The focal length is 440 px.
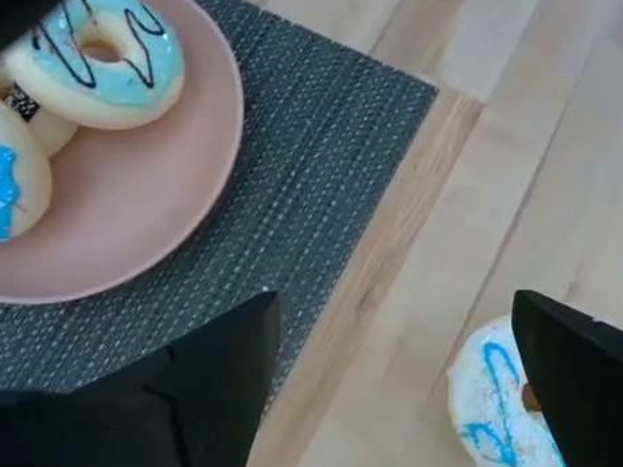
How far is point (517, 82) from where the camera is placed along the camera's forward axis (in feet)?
0.832

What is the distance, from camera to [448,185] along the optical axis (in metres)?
0.243

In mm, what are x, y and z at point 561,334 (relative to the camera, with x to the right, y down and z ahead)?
(48, 19, 79)

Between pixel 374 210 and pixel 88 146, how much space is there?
6.59 inches

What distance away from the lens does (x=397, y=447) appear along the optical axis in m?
0.215

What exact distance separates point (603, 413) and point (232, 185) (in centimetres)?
21.8

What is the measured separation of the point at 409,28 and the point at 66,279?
24.2 cm

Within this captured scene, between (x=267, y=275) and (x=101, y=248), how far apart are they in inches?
3.52

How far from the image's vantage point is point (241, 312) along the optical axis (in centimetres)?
9.3

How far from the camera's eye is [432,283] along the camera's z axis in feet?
0.760

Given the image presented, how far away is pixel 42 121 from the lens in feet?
0.787

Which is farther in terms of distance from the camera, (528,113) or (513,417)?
(528,113)

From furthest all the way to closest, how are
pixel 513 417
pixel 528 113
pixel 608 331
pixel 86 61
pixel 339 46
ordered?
pixel 339 46 > pixel 528 113 > pixel 86 61 > pixel 513 417 > pixel 608 331

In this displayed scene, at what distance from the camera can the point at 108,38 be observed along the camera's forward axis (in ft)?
0.778

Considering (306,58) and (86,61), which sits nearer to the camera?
(86,61)

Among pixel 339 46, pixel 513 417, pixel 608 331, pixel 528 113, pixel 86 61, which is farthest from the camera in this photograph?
pixel 339 46

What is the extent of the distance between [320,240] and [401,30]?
0.143 meters

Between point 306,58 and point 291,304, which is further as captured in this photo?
point 306,58

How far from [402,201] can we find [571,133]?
4.34 inches

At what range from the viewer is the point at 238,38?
0.911 ft

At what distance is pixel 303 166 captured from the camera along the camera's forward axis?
0.833ft

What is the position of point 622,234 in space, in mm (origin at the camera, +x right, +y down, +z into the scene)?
(176, 1, 227)

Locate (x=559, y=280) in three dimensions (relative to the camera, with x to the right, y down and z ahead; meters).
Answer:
(0.136, 0.026, 0.225)
